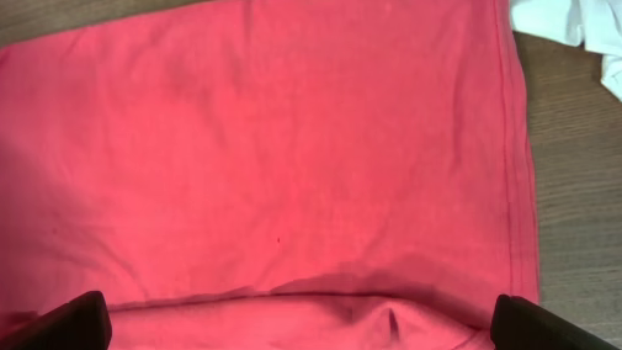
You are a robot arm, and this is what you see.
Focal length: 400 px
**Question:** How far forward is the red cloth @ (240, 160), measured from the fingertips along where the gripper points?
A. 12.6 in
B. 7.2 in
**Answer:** B

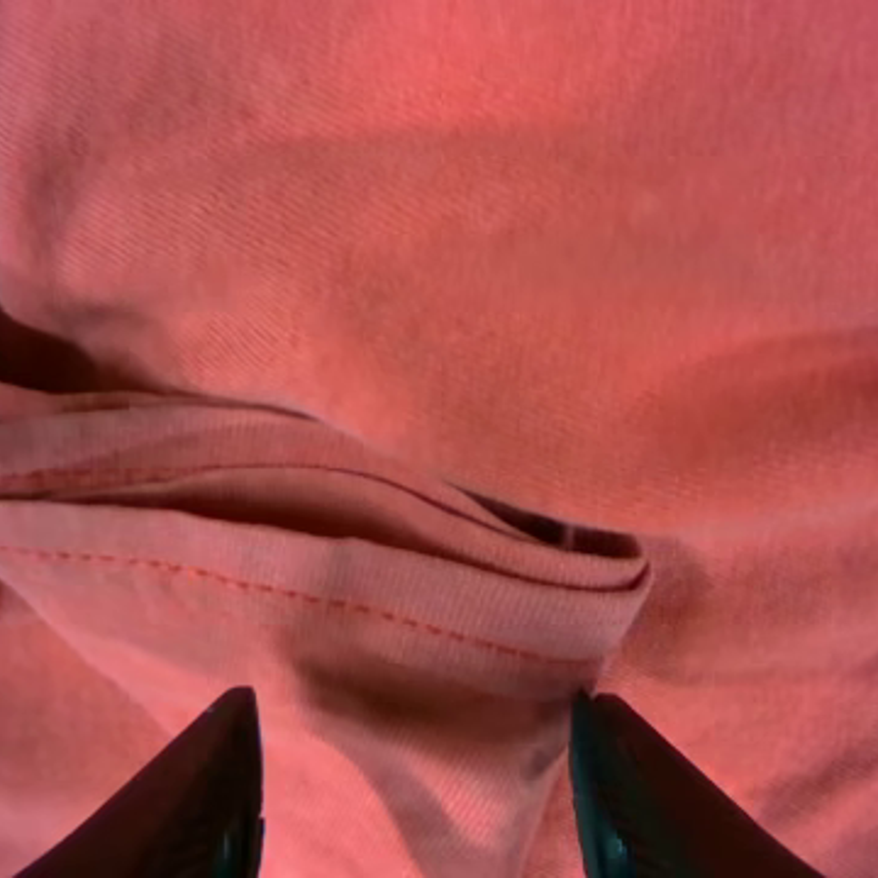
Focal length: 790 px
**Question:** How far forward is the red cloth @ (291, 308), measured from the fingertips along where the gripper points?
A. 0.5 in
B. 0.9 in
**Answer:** B

